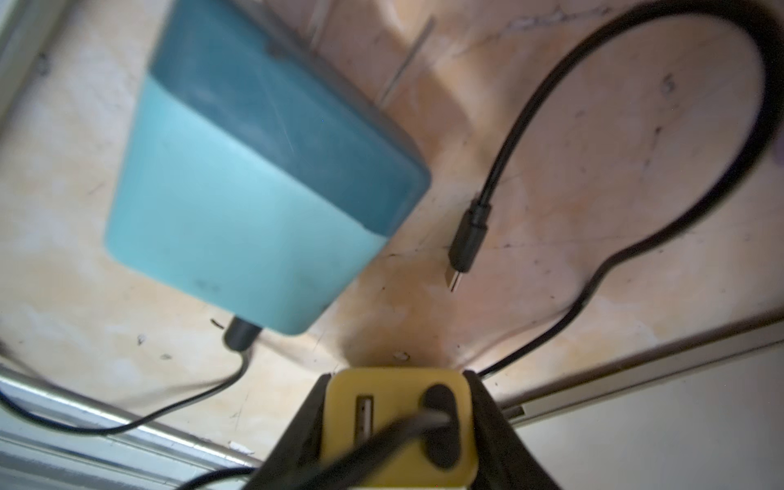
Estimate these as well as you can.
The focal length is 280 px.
how much up/down does the arm need to go, in the end effector's frame, to face the loose black plug at pixel column 466, row 237 straight on
Answer in a sentence.
Offset is 0.06m up.
what correction lines the end effector up with the teal charger at pixel column 262, row 182? horizontal and vertical
Reply in plain English.
Needs 0.02m left and 0.08m up to point at the teal charger at pixel column 262, row 182.
I need the distance between the fingertips and the yellow charger at pixel column 398, row 390. Tell me briefly.
0.02m.
